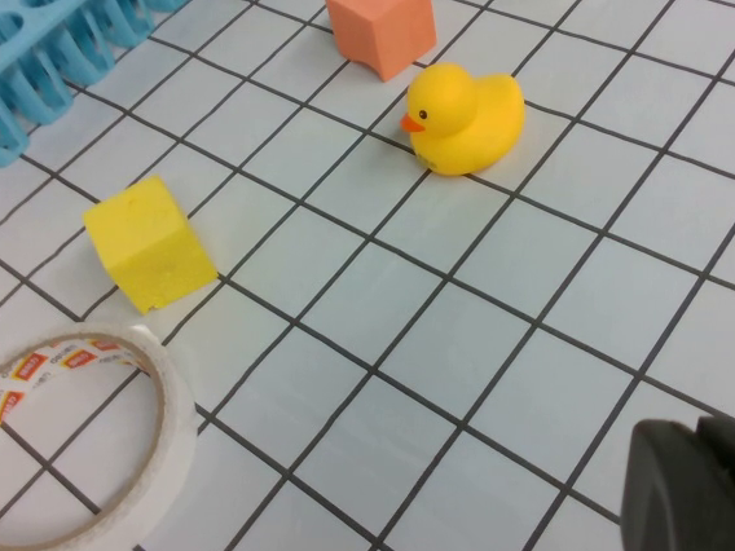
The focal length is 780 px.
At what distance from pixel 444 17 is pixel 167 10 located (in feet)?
0.536

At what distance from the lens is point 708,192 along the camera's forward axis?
1.008 feet

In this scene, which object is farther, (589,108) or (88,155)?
(88,155)

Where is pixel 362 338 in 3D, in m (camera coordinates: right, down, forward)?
(-0.002, 0.024, 0.298)

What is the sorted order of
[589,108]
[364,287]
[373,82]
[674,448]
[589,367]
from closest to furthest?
[674,448], [589,367], [364,287], [589,108], [373,82]

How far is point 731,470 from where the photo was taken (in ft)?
0.317

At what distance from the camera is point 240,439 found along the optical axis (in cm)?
28.3

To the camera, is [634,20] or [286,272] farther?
[634,20]

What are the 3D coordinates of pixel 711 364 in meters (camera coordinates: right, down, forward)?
(0.116, 0.030, 0.264)

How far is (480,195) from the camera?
1.080 feet

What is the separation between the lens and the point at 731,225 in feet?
0.971

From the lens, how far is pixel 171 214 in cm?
30.8

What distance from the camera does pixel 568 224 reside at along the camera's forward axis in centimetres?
31.1

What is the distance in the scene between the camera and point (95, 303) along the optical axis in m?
0.336

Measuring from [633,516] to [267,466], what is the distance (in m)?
0.181

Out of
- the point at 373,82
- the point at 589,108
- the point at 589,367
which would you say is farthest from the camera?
the point at 373,82

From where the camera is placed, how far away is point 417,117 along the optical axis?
1.033ft

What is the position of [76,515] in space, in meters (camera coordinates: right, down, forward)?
(-0.101, 0.083, 0.278)

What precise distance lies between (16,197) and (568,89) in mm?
266

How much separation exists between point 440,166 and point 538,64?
0.275 feet

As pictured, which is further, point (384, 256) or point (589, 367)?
point (384, 256)

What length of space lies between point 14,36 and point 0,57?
1.4 cm

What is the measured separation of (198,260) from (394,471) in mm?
117
